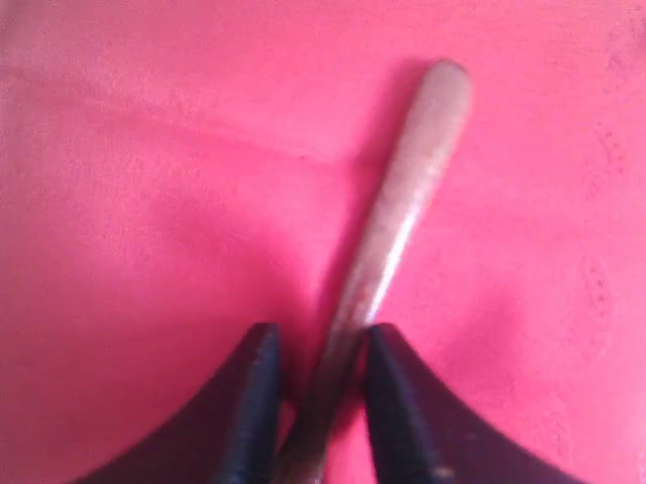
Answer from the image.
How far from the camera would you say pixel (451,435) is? Approximately 2.9 inches.
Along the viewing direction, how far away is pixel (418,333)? Approximately 4.8 inches.
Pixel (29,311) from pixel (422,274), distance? Approximately 3.8 inches.
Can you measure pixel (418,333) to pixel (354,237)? Approximately 1.1 inches.
